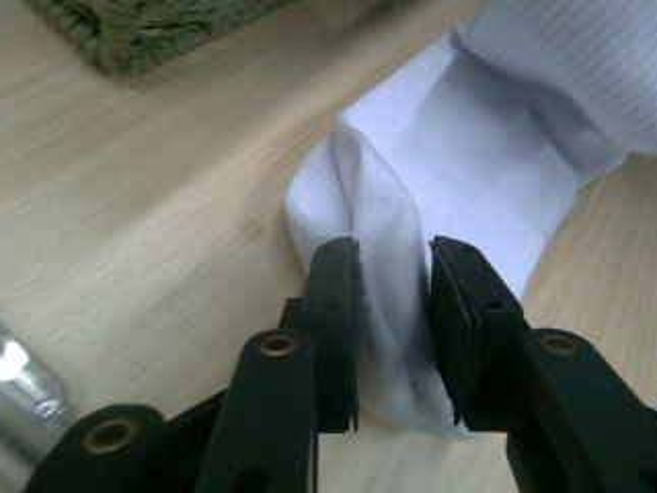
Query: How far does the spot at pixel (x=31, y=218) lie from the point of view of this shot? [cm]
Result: 9.5 centimeters
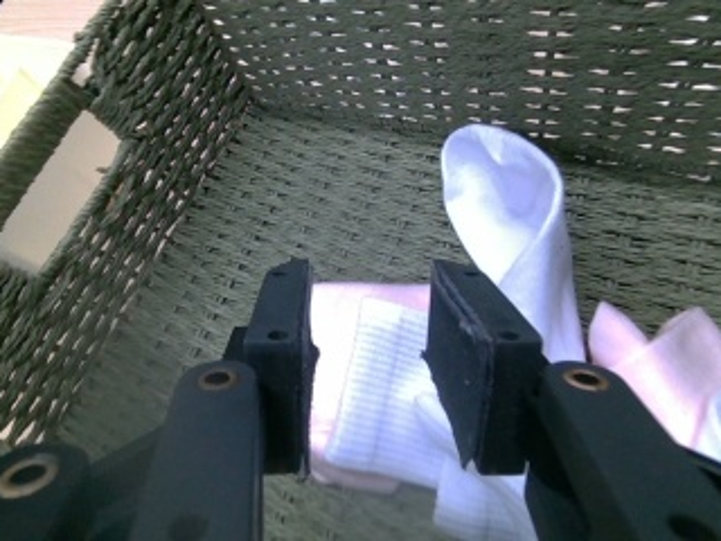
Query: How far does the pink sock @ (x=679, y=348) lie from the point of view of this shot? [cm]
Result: 17.6 centimeters
